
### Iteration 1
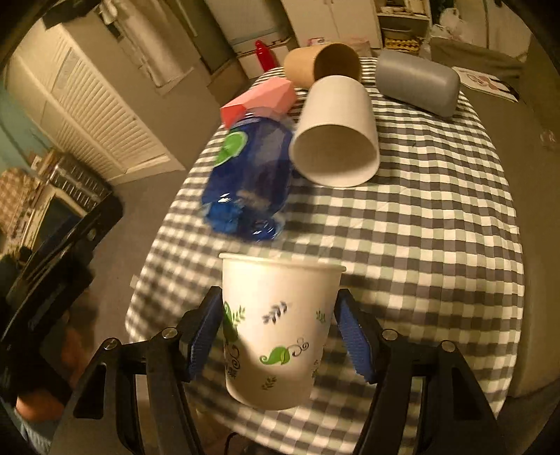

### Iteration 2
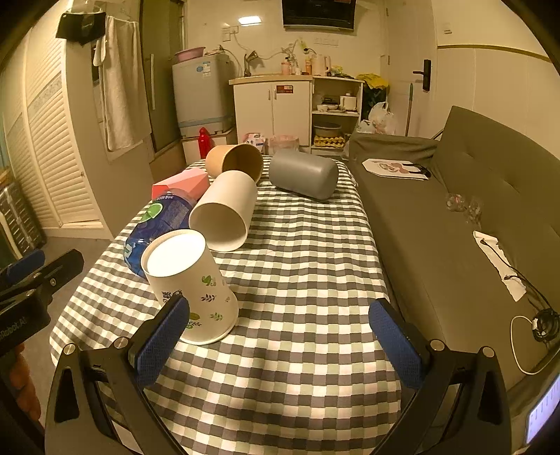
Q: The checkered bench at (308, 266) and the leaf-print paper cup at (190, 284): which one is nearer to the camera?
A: leaf-print paper cup
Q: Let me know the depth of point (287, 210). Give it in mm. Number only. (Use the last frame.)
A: 322
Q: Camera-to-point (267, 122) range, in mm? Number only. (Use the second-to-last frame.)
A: 164
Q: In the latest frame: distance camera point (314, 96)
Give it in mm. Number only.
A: 1817
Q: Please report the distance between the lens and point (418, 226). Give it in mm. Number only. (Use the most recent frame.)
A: 621
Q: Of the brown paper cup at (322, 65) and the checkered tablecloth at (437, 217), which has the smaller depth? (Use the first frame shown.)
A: checkered tablecloth
